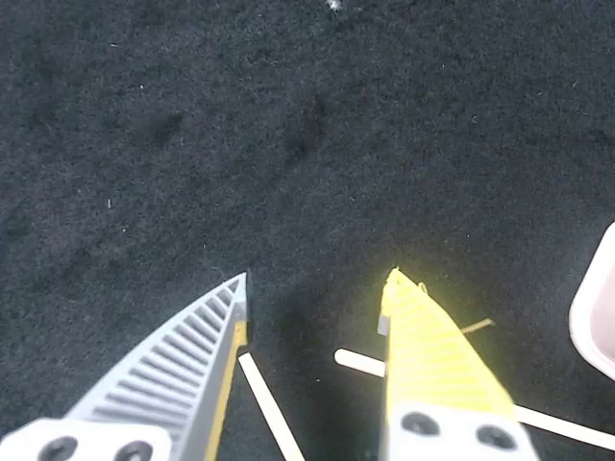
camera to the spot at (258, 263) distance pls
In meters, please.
0.165 m
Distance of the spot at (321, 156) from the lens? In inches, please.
7.0 in
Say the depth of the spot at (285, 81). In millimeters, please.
181 mm
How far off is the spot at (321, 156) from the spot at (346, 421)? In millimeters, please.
101 mm
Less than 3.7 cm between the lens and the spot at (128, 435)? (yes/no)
no
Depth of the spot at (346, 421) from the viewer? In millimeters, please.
159 mm
